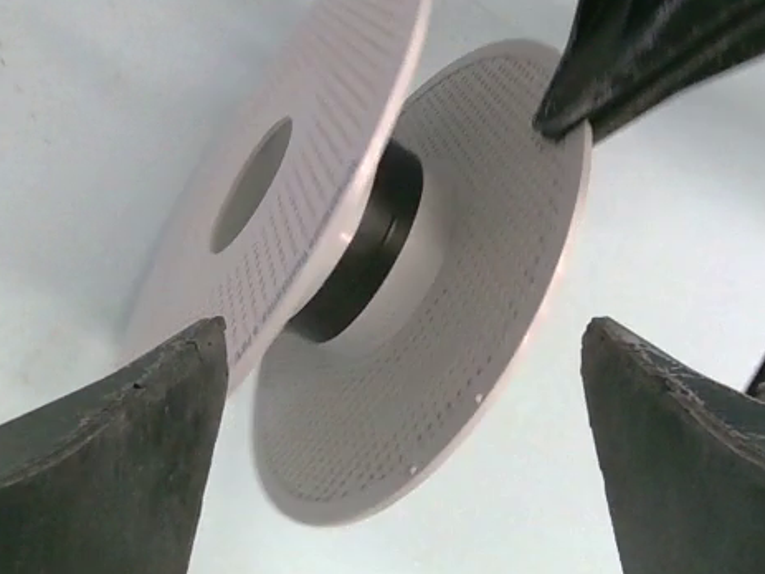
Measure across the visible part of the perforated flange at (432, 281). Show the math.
Physical size ≈ 17.2 cm
Opposite edges: (299, 520), (556, 63)
Size in the image = √((556 - 299)² + (520 - 63)²) = 524 px
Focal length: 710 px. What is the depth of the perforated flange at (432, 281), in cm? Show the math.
Distance from the camera = focal length × physical size / size in the image = 710 × 17.2 / 524 = 23.3 cm
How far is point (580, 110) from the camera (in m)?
0.209
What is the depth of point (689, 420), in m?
0.091
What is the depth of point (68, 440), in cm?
8.3
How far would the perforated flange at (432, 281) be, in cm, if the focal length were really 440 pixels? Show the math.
Distance from the camera = focal length × physical size / size in the image = 440 × 17.2 / 524 = 14.4 cm
